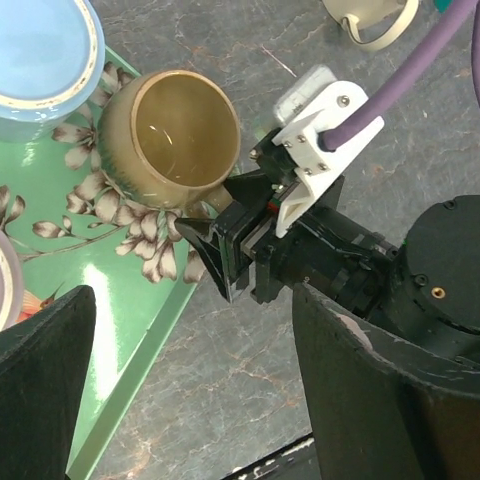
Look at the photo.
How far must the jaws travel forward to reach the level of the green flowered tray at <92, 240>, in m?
0.145 metres

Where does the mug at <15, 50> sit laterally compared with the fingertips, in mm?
Left 103 millimetres

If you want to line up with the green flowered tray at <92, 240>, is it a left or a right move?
Left

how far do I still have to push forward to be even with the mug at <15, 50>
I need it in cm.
16.4 centimetres

